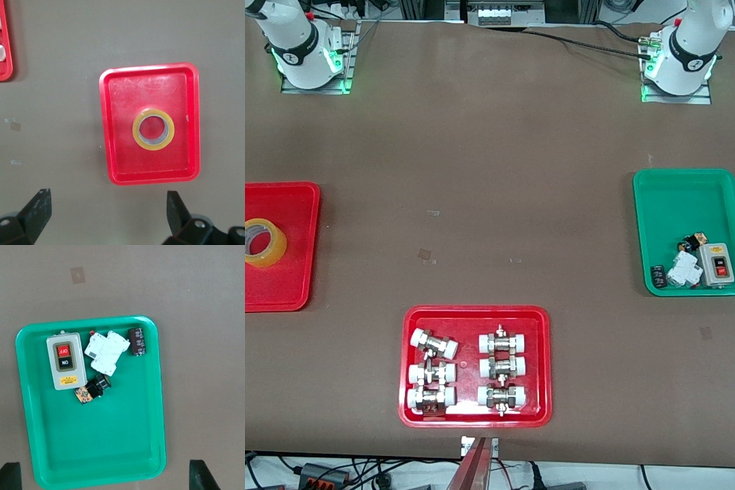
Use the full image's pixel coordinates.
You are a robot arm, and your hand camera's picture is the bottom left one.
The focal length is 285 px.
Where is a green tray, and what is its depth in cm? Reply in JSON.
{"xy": [42, 436], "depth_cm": 56.2}
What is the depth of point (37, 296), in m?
0.53
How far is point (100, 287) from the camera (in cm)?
54.1
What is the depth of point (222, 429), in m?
0.61
